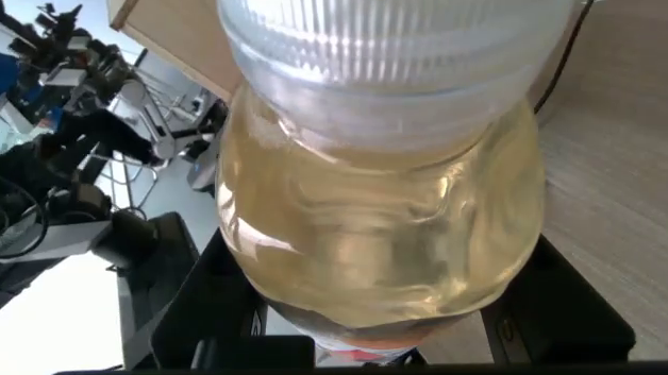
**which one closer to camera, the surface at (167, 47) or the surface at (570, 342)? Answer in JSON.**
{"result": "surface at (570, 342)"}

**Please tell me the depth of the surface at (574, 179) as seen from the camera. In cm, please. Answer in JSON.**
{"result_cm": 29.8}

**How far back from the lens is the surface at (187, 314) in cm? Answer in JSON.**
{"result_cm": 7.2}

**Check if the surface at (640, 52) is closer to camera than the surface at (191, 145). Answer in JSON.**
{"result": true}

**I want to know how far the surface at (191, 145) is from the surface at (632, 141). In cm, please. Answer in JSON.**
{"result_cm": 199.9}

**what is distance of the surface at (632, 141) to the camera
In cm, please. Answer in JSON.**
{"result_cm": 28.3}

